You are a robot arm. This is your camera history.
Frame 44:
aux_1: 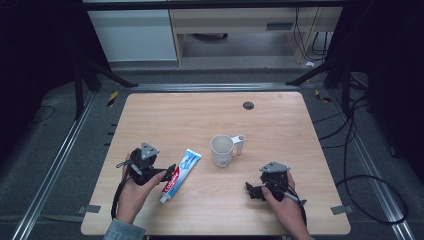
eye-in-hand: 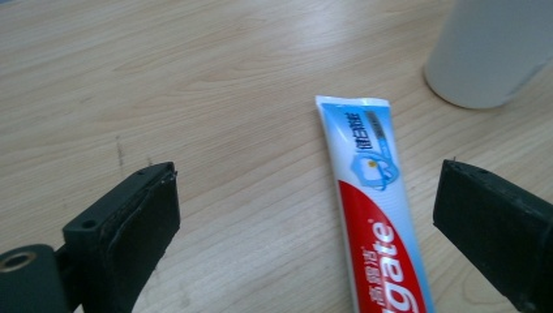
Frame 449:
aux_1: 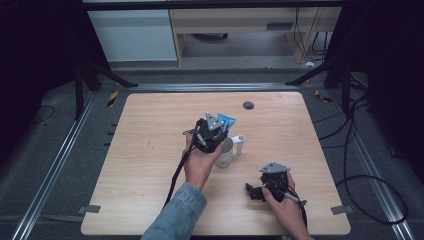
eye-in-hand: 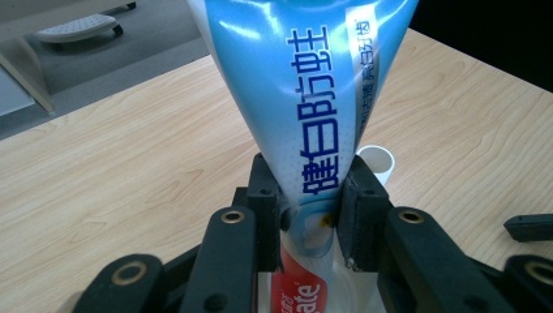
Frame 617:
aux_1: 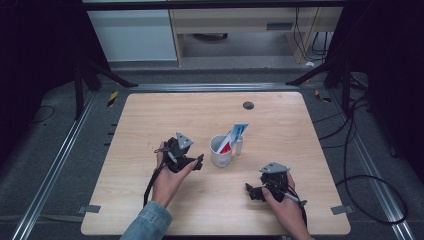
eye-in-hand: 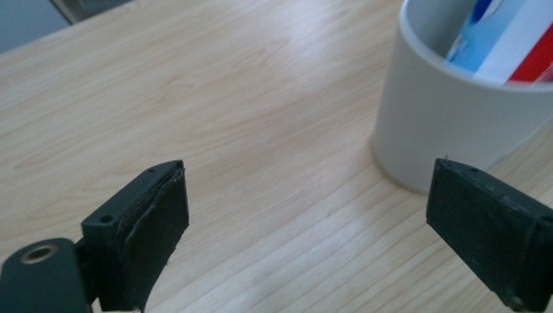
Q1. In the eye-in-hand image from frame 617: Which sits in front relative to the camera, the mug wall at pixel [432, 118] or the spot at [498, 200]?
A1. The spot at [498, 200].

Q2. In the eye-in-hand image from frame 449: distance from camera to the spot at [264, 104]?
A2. 7.3 cm.

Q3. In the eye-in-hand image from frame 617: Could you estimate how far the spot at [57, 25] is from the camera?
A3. 118.5 cm.

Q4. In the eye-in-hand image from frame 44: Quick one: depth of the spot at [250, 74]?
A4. 25.4 cm.

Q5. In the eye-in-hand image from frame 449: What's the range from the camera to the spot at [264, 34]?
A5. 6.8 cm.

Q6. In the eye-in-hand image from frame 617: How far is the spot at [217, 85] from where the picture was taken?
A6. 24.8 cm.

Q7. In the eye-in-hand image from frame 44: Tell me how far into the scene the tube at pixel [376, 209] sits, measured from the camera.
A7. 15.6 cm.

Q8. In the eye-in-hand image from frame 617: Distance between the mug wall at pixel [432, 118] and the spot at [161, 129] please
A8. 19.4 cm.

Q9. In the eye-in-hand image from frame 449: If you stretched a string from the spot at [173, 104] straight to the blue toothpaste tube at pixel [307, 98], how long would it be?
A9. 32.1 cm.

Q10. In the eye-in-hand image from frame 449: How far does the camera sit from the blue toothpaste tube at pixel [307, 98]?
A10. 7.2 cm.

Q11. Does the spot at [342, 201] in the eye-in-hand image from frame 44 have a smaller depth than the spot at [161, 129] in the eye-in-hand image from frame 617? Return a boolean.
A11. True

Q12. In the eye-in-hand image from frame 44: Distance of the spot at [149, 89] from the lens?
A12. 25.2 cm.

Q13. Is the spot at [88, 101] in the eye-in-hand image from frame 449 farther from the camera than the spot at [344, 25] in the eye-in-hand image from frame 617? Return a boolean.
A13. True

